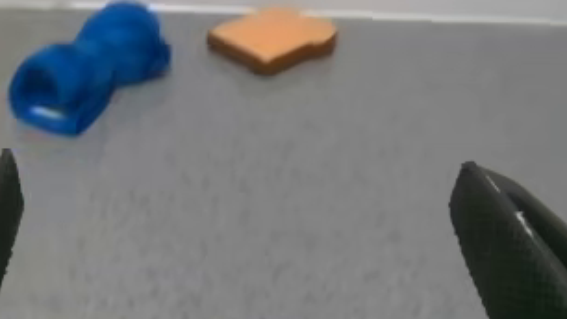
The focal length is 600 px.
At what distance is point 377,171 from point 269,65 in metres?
0.159

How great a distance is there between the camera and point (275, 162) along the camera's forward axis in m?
0.470

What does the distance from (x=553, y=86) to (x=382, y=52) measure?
0.535 feet

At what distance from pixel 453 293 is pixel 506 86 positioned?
0.300 meters

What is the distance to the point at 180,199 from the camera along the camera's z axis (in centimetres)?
42.0

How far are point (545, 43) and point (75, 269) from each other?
577mm

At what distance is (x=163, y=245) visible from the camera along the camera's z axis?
0.381m

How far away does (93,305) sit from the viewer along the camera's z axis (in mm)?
333

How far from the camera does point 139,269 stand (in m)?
0.361

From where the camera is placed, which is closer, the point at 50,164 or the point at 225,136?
the point at 50,164

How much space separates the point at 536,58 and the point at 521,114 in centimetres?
12.9

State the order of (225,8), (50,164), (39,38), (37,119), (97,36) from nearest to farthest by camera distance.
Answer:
(50,164), (37,119), (97,36), (39,38), (225,8)

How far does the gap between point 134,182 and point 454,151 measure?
261mm

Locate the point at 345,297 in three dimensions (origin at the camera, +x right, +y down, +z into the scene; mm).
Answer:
(36, 84, 369)

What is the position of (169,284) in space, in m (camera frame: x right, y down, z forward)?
(-0.069, 0.076, 0.355)

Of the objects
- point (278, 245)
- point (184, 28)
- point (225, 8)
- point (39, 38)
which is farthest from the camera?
point (225, 8)

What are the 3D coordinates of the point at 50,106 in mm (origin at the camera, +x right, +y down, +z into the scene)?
(-189, -43, 472)

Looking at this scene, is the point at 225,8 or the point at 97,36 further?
the point at 225,8

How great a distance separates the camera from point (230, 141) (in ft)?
1.596

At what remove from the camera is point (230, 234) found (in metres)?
0.398

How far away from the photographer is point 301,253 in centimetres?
39.3

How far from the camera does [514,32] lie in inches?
28.73

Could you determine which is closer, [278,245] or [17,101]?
[278,245]
